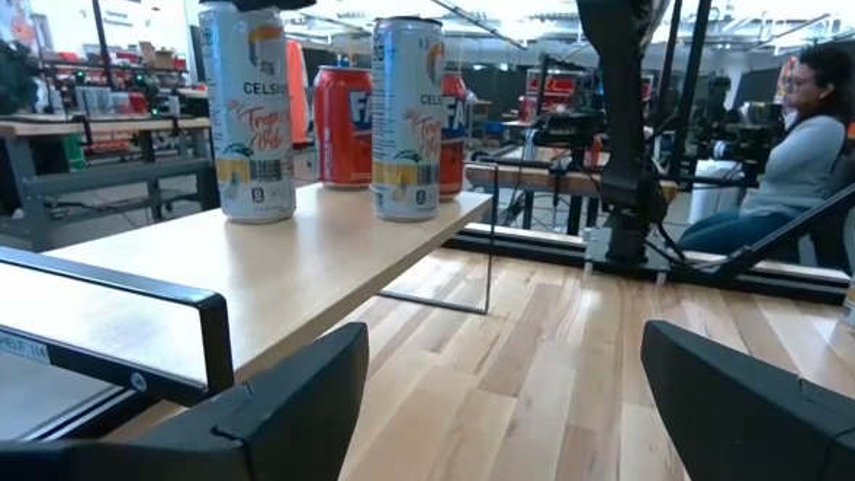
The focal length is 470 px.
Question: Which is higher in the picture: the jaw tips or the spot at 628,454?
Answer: the jaw tips

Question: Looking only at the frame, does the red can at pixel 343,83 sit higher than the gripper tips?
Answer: yes

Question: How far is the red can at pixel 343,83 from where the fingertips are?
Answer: approx. 16.6 inches

